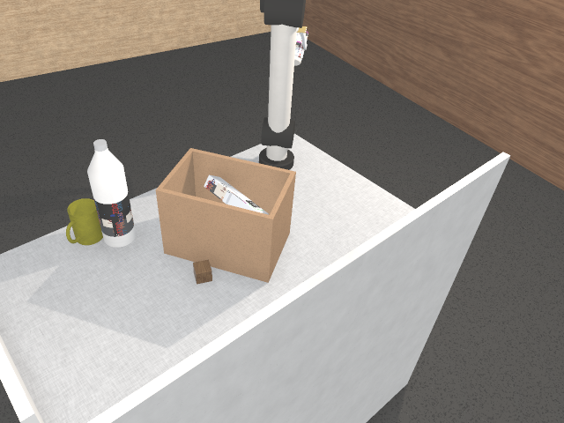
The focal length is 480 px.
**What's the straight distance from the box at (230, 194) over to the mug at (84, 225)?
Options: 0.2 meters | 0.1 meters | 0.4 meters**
0.4 meters

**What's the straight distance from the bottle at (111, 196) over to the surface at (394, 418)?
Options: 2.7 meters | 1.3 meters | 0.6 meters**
1.3 meters

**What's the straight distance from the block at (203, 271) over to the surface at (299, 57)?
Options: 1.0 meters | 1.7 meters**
1.0 meters

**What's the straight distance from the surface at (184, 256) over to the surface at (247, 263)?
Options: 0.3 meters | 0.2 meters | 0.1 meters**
0.2 meters

